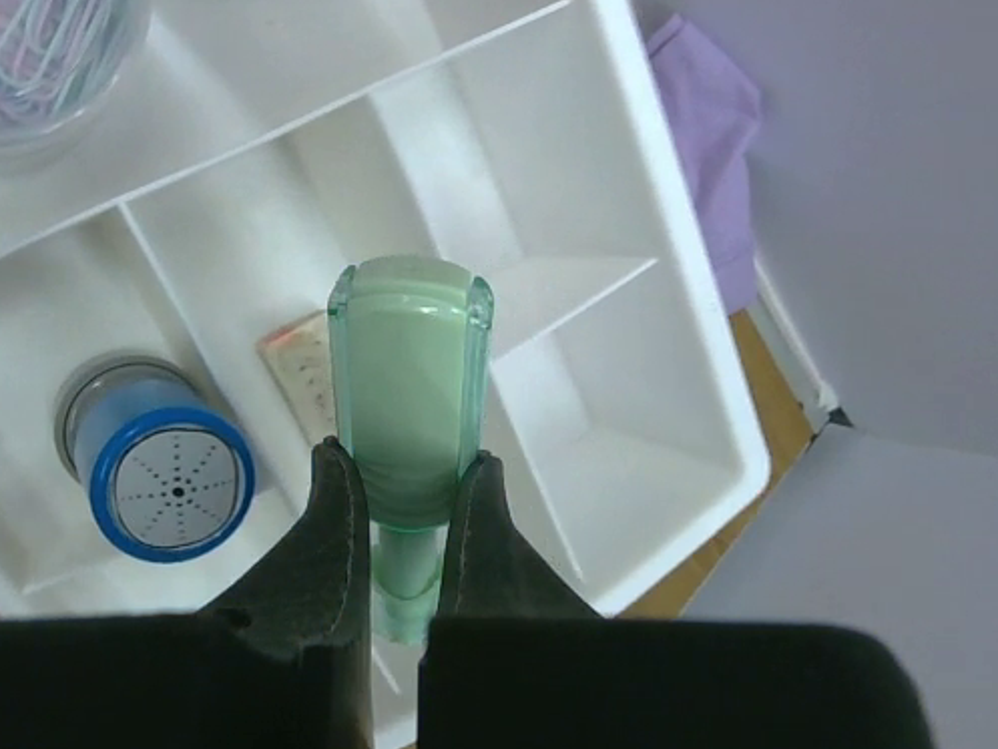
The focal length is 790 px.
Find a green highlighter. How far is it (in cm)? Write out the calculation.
Location: (408, 320)
Edges: (343, 443), (474, 456)
Size in the image = √((474 - 343)² + (456 - 443)²) = 132 px
Real size ≈ 2.2 cm
Depth = focal length · real size / size in the image = 790 · 2.2 / 132 = 13.2 cm
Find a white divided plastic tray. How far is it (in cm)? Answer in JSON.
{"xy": [432, 89], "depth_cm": 21.4}
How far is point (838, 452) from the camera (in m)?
0.66
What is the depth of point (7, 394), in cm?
17.4
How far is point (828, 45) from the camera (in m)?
0.42
